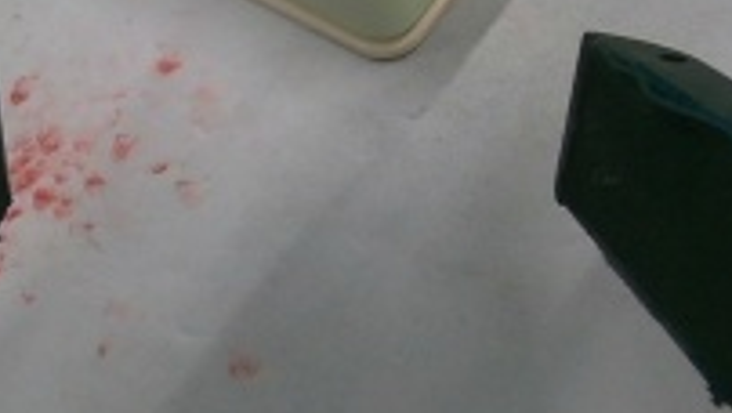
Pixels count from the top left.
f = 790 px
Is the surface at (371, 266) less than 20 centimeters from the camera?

yes

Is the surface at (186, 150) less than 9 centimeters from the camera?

no

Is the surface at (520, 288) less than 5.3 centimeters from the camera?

no

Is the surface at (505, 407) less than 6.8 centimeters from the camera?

no

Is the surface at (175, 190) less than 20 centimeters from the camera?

yes

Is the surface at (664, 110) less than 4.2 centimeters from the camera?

no

